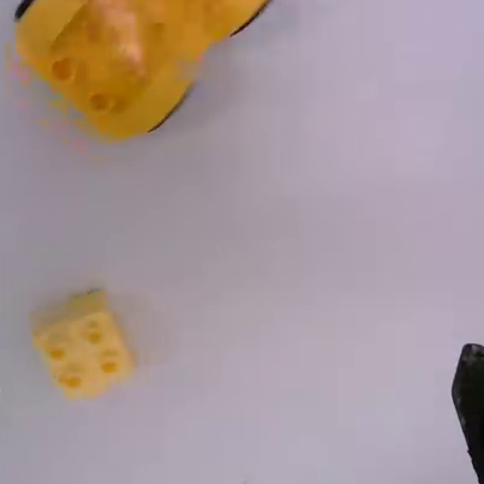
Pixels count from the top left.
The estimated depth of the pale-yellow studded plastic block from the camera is 0.198 m.
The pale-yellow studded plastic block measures 0.034 m across.
